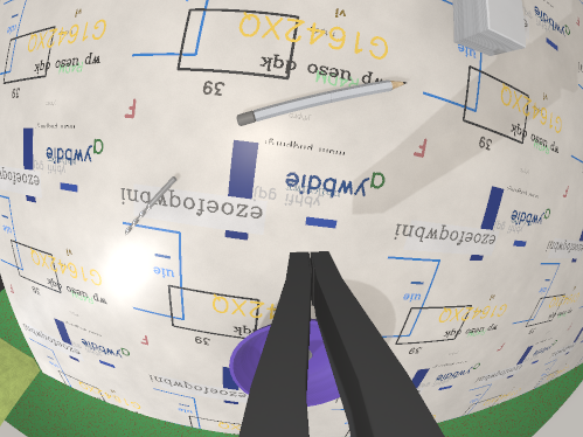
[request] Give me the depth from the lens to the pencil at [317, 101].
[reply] ~15.4 centimeters
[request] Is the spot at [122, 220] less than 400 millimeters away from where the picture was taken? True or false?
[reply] True
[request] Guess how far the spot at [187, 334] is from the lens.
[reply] ~21.7 centimeters
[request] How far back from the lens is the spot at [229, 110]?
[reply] ~16.1 centimeters
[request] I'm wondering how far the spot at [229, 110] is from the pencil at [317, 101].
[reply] ~5.5 centimeters
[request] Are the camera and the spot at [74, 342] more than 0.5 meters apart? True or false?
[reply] False
